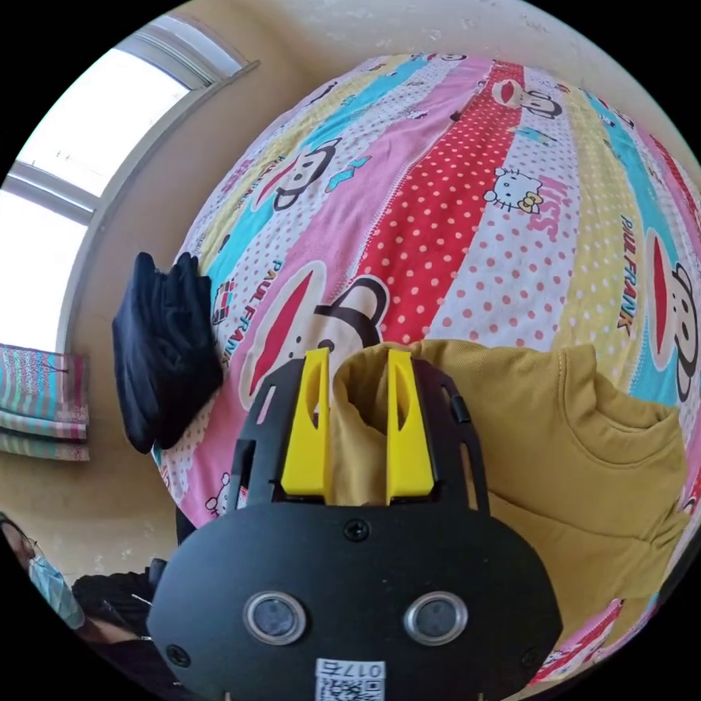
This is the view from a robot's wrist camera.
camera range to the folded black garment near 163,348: 24 centimeters
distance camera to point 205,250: 41 centimeters
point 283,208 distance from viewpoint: 33 centimeters
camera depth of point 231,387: 28 centimeters
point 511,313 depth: 17 centimeters
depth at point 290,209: 32 centimeters
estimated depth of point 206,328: 30 centimeters
